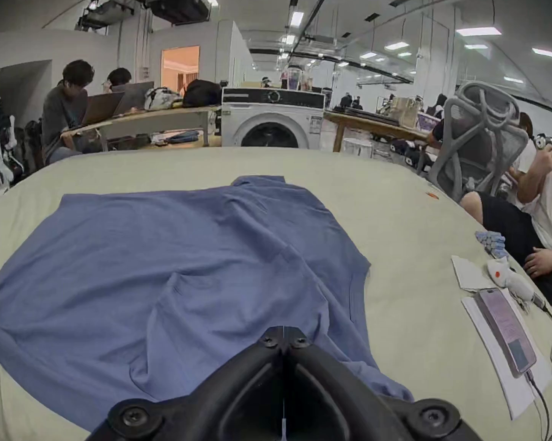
[INFO] estimated depth of the spot at pixel (98,221) (cm): 32.1
[INFO] sensor-to-spot at pixel (128,149) distance (cm): 146.7
[INFO] front-most of the spot at pixel (443,203), the spot at pixel (175,244): spot at pixel (175,244)
[INFO] closer: the spot at pixel (122,80) or the spot at pixel (153,338): spot at pixel (153,338)
[INFO] measured depth of the spot at pixel (386,80) (cm): 598.0
